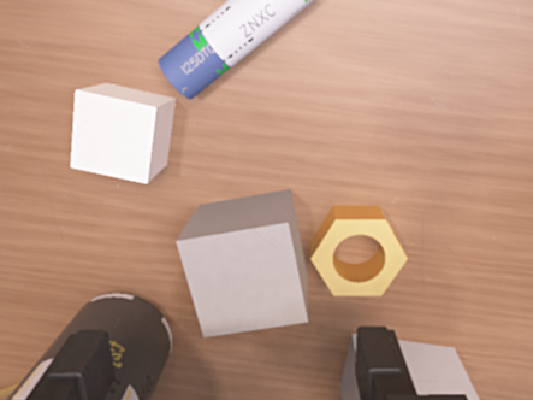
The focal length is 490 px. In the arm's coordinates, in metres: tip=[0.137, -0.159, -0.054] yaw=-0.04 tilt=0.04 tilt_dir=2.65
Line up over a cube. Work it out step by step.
Cube: at (246, 264)
Spot straight below the gripper: (246, 296)
Gap right in the picture ≈ 0.000 m
Gap up in the picture ≈ 0.015 m
Picture right, in the arm's axes = (cos(yaw), sin(yaw)) = (cos(-0.04), sin(-0.04)) = (0.999, -0.040)
Picture up, in the arm's axes = (-sin(yaw), cos(yaw)) = (0.040, 0.999)
Move = gap right * picture right + gap up * picture up = 0.000 * (0.999, -0.040) + 0.015 * (0.040, 0.999) = (0.001, 0.015) m
Goal = tip + move = (0.137, -0.159) + (0.001, 0.015) = (0.138, -0.144) m
Length of the move = sqrt(0.001^2 + 0.015^2) = 0.015 m
Already lined up (within 0.02 m)? 0.015 < 0.02, so yes
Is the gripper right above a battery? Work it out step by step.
Battery: at (224, 41)
Spot straight below the gripper: (246, 296)
Gap right in the picture ≈ -0.007 m
Gap up in the picture ≈ 0.101 m
Picture right, in the arm's axes = (cos(yaw), sin(yaw)) = (cos(-0.04), sin(-0.04)) = (0.999, -0.040)
Picture up, in the arm's axes = (-sin(yaw), cos(yaw)) = (0.040, 0.999)
Move = gap right * picture right + gap up * picture up = -0.007 * (0.999, -0.040) + 0.101 * (0.040, 0.999) = (-0.003, 0.101) m
Goal = tip + move = (0.137, -0.159) + (-0.003, 0.101) = (0.134, -0.058) m
Length of the move = sqrt((-0.003)^2 + 0.101^2) = 0.101 m
Lined up (within 0.02 m)? 0.101 >= 0.02, so no
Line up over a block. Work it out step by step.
Block: at (122, 131)
Spot straight below the gripper: (246, 296)
Gap right in the picture ≈ -0.049 m
Gap up in the picture ≈ 0.067 m
Picture right, in the arm's axes = (cos(yaw), sin(yaw)) = (cos(-0.04), sin(-0.04)) = (0.999, -0.040)
Picture up, in the arm's axes = (-sin(yaw), cos(yaw)) = (0.040, 0.999)
Move = gap right * picture right + gap up * picture up = -0.049 * (0.999, -0.040) + 0.067 * (0.040, 0.999) = (-0.046, 0.069) m
Goal = tip + move = (0.137, -0.159) + (-0.046, 0.069) = (0.091, -0.090) m
Length of the move = sqrt((-0.046)^2 + 0.069^2) = 0.083 m
Already lined up (within 0.02 m)? 0.083 >= 0.02, so no
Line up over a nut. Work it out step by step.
Nut: at (363, 272)
Spot straight below the gripper: (246, 296)
Gap right in the picture ≈ 0.053 m
Gap up in the picture ≈ -0.006 m (measured in the arm's xy plane; from this camera angle, the point appears above the landing spot)
Picture right, in the arm's axes = (cos(yaw), sin(yaw)) = (cos(-0.04), sin(-0.04)) = (0.999, -0.040)
Picture up, in the arm's axes = (-sin(yaw), cos(yaw)) = (0.040, 0.999)
Move = gap right * picture right + gap up * picture up = 0.053 * (0.999, -0.040) + (-0.006) * (0.040, 0.999) = (0.053, -0.008) m
Goal = tip + move = (0.137, -0.159) + (0.053, -0.008) = (0.190, -0.167) m
Length of the move = sqrt(0.053^2 + (-0.008)^2) = 0.054 m
Already lined up (within 0.02 m)? 0.054 >= 0.02, so no
